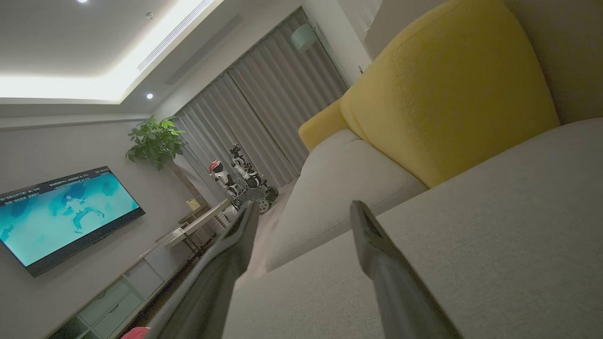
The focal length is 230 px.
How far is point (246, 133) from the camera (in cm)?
387.6
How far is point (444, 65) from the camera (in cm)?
48.4
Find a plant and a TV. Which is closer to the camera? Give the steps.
Plant: at (157, 139), depth ~ 322.1 cm
TV: at (61, 211), depth ~ 205.3 cm
Compare the depths: 205.3 < 322.1
Closer to the camera: TV
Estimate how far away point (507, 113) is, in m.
0.493
